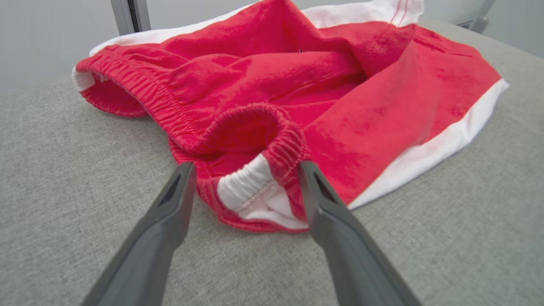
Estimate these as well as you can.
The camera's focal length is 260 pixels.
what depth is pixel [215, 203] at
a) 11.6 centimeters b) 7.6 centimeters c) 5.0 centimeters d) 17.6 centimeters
a
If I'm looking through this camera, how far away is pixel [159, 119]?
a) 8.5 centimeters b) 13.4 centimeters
b
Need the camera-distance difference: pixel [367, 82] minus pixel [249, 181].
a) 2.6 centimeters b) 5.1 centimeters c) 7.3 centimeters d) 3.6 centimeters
b
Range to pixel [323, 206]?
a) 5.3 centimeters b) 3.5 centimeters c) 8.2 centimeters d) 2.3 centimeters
c
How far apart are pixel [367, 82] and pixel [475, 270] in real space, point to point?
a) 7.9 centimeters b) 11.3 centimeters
b
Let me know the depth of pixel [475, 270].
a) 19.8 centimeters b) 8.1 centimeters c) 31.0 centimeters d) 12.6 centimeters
d
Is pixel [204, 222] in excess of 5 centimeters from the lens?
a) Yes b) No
a
